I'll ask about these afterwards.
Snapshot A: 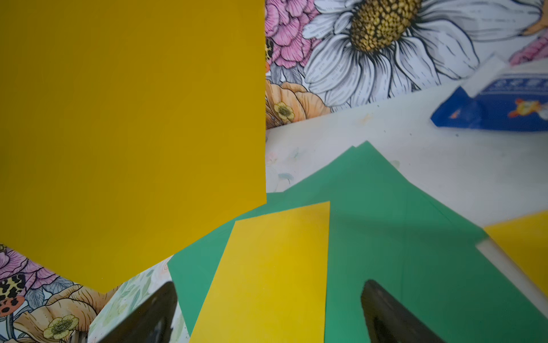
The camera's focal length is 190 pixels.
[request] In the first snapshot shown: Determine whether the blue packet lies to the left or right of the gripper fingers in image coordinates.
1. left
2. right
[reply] 2. right
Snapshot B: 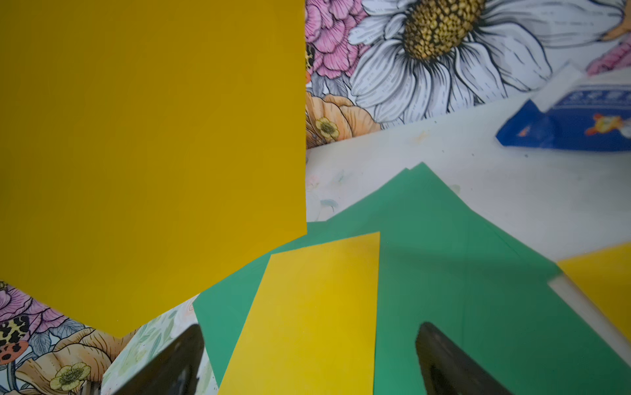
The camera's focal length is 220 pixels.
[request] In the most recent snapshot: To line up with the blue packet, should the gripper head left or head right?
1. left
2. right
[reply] 2. right
